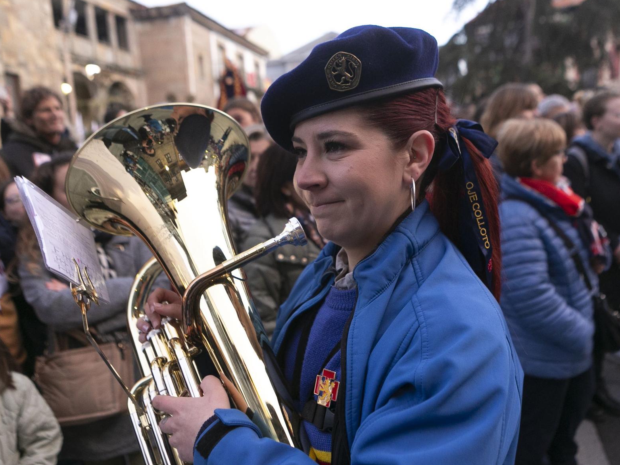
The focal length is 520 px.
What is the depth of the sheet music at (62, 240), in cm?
119.2
